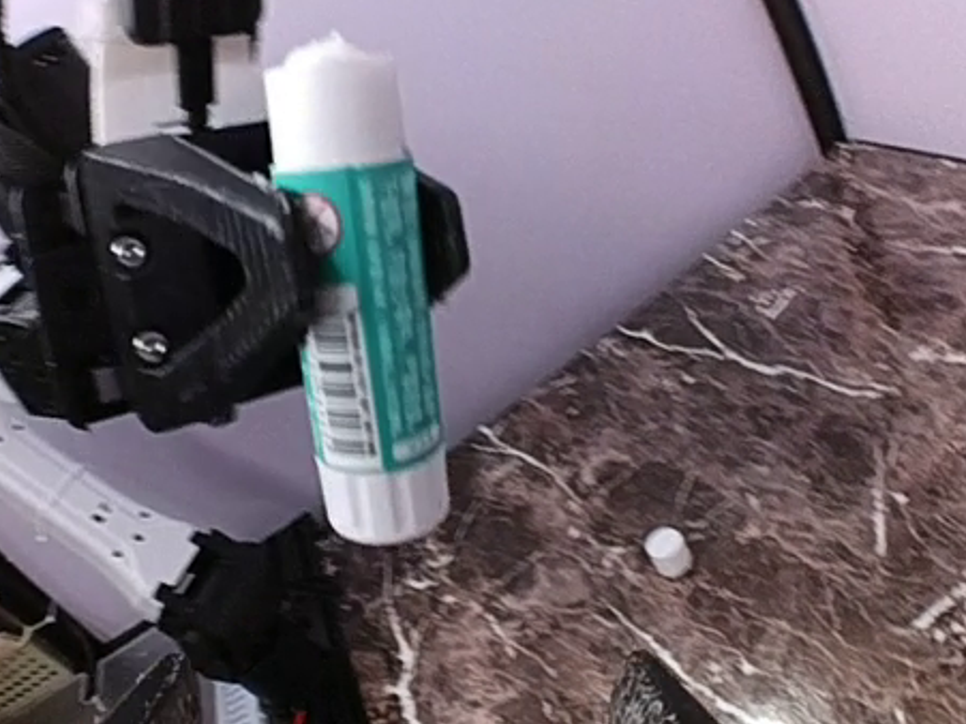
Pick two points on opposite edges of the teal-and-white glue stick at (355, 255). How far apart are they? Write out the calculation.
Actual size ~ 8.4 cm
Edges: (323, 38), (399, 540)
Size in the image = sqrt((399 - 323)**2 + (540 - 38)**2) = 508 px
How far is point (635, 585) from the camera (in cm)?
43.7
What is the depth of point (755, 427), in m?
0.482
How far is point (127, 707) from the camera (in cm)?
7.6
